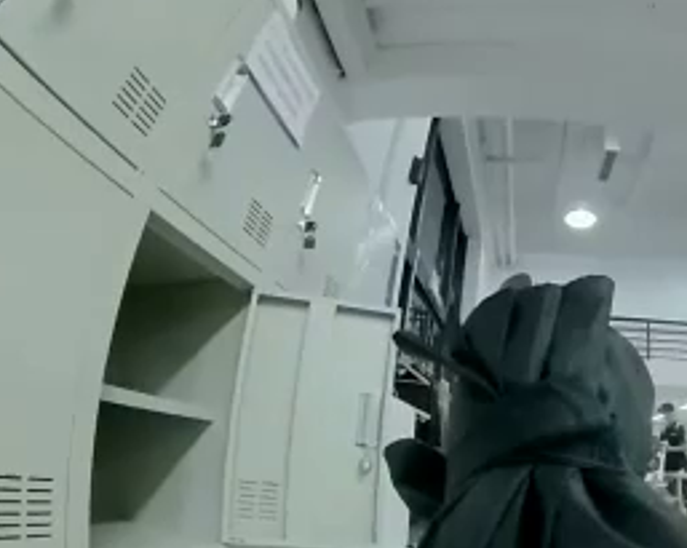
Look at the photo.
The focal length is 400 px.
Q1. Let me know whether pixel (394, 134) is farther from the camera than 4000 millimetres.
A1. no

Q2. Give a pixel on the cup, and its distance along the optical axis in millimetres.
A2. can't see any cup

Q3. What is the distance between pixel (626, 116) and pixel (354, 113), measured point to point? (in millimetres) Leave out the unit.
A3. 1278

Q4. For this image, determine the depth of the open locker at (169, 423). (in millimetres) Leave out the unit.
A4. 741

